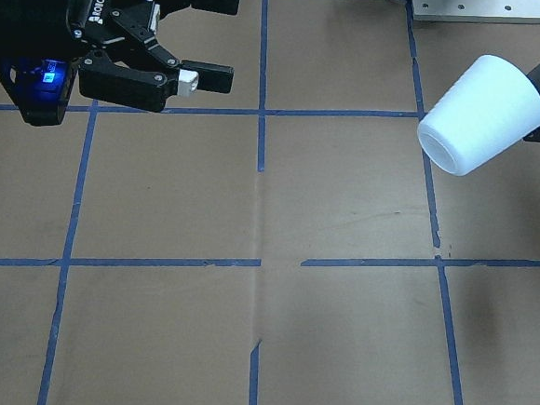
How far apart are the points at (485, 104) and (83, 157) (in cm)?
60.7
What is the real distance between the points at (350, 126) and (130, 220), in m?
0.341
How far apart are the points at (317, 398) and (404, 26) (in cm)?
60.0
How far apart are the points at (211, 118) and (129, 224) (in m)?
0.197
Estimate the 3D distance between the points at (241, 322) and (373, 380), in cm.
17.6
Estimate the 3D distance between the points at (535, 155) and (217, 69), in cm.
62.8
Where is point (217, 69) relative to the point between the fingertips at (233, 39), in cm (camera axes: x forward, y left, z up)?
-3.9, 0.7, -2.9
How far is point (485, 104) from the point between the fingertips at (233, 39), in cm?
20.8
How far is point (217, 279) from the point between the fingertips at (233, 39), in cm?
41.7
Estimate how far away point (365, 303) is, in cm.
83.0
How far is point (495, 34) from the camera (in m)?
1.065
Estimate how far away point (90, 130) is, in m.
0.943
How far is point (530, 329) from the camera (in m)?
0.826
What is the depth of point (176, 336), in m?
0.798
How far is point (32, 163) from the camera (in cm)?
90.6
